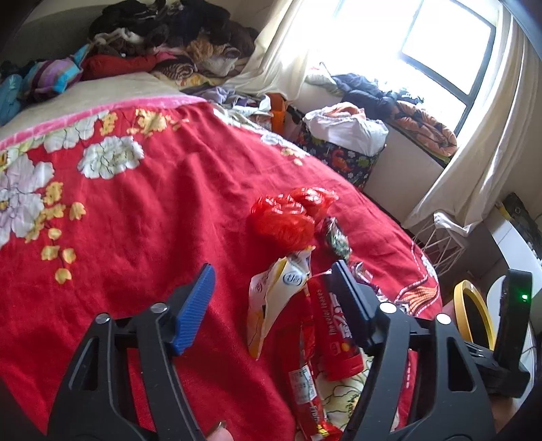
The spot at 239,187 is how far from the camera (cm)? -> 26.0
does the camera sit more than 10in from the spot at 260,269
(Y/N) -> N
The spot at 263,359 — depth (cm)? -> 11.7
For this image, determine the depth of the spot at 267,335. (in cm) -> 13.5
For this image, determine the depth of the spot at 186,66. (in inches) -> 42.2
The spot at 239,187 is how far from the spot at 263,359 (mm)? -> 198
